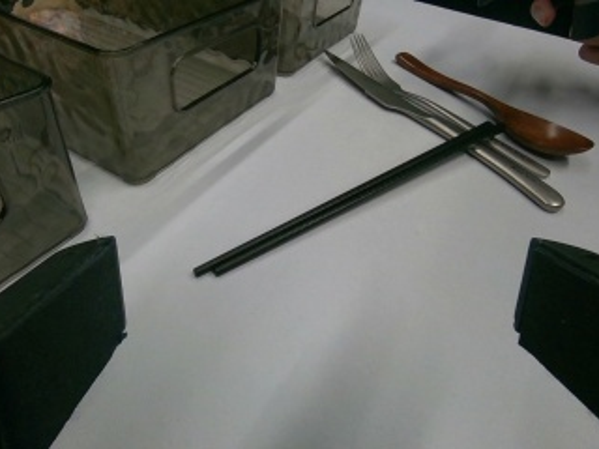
Let me know the depth of pixel column 266, row 375.
(A) 455 mm (B) 325 mm (C) 165 mm (D) 232 mm
C
Let me know the depth of pixel column 160, row 287.
(A) 104 mm (B) 187 mm (C) 57 mm (D) 32 mm
B
Let me know the depth of pixel column 229, row 57.
(A) 283 mm (B) 135 mm
A
